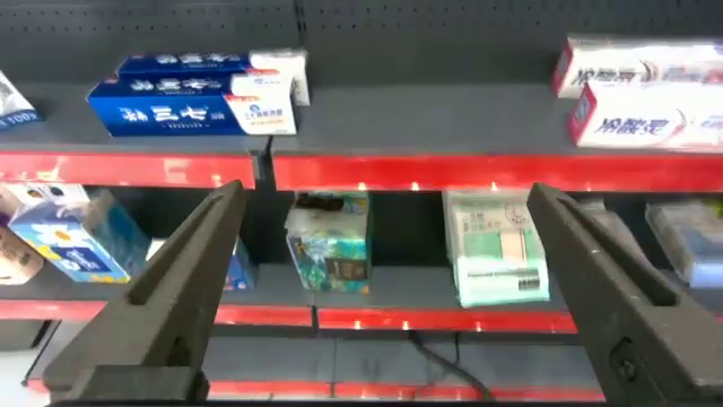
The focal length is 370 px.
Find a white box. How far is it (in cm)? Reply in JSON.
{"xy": [663, 117], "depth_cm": 36.9}
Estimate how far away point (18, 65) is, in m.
0.558
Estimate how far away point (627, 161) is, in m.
0.400
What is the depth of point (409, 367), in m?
1.002
